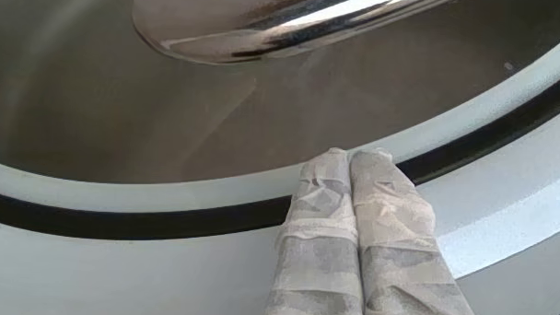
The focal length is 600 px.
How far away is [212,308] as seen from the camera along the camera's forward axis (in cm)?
13.0

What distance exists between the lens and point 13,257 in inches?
5.69

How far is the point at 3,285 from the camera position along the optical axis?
14.3 cm

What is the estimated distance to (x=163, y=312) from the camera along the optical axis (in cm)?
13.2

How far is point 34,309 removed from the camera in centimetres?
13.9

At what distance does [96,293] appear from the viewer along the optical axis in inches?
5.36

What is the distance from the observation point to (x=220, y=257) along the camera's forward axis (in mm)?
133
